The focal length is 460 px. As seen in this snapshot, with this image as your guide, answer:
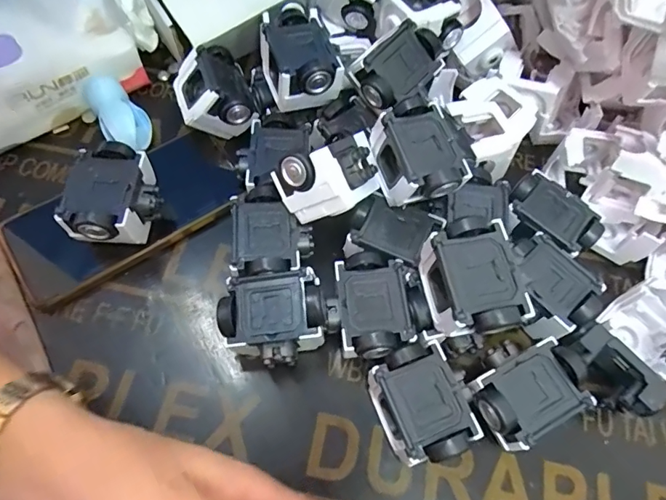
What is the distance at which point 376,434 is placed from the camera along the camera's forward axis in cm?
28.3

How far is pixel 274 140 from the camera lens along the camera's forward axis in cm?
32.7

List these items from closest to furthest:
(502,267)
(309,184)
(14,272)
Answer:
(502,267) < (309,184) < (14,272)

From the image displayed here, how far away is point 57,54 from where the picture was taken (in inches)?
13.07

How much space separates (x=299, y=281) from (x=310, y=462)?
4.20 inches

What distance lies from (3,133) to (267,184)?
206 millimetres

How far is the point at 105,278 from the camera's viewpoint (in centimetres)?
31.3

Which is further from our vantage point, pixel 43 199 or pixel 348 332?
pixel 43 199

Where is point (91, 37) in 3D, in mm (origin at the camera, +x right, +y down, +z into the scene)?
(-177, -157, 340)

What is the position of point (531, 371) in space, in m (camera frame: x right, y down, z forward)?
(0.115, 0.070, 0.266)

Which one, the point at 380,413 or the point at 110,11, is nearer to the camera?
the point at 380,413

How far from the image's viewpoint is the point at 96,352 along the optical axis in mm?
298

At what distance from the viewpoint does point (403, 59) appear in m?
0.32

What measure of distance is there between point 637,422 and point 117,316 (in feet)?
1.12

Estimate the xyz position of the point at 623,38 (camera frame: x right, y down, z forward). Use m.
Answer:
(0.197, -0.143, 0.314)

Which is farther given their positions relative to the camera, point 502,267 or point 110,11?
point 110,11

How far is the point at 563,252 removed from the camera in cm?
30.3

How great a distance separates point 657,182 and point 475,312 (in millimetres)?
182

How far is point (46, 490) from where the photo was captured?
184 millimetres

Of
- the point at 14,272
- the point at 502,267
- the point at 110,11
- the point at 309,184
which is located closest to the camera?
the point at 502,267

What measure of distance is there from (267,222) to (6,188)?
8.20 inches

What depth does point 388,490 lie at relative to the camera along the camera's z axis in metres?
0.27

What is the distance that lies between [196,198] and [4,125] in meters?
0.14
